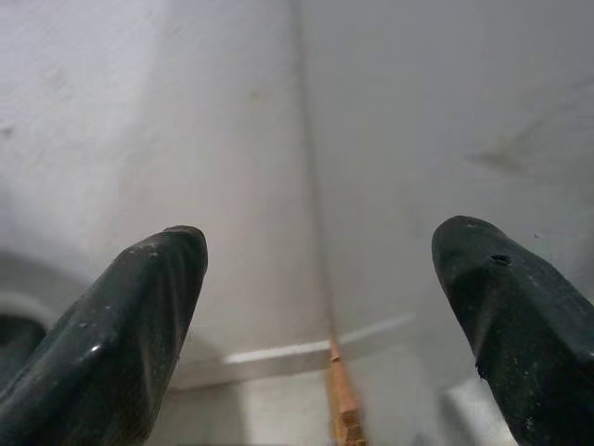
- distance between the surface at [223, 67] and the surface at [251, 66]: 3.6 cm
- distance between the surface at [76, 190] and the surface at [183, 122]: 20.2 cm
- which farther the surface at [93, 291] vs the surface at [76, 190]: the surface at [76, 190]
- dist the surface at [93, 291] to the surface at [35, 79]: 54.0 cm
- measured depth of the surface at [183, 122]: 52.3 cm
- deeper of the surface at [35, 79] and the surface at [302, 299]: the surface at [302, 299]
